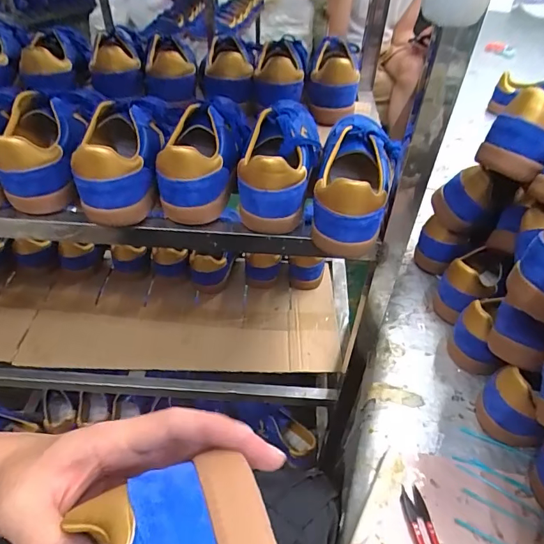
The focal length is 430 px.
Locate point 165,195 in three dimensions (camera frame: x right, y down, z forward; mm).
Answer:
(-121, -86, 485)

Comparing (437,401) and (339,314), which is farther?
(339,314)

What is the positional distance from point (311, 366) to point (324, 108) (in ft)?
1.463

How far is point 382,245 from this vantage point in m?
0.493

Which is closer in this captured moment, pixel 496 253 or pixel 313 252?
pixel 313 252

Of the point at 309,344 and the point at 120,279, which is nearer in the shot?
the point at 309,344

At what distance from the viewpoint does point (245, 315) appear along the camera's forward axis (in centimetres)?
89.8

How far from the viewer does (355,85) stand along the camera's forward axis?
2.142ft

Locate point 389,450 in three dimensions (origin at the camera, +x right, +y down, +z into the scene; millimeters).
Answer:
(127, 194, 454)

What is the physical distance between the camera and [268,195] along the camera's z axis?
45.7cm

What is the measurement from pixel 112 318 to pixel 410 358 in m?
0.595

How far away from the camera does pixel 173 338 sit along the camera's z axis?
32.50 inches

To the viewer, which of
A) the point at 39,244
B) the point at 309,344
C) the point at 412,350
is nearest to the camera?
the point at 412,350

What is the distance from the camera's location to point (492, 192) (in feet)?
1.837

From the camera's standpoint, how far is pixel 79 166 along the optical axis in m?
0.455

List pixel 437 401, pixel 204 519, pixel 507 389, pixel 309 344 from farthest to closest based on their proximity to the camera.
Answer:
pixel 309 344, pixel 437 401, pixel 507 389, pixel 204 519

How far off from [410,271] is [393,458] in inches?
12.76

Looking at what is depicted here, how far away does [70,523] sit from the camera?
7.98 inches

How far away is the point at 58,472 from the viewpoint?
0.230m

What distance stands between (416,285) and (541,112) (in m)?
0.281

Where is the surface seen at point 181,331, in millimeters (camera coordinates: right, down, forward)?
(-178, 118, 834)

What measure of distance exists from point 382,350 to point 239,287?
1.336 feet

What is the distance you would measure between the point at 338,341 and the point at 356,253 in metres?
0.388
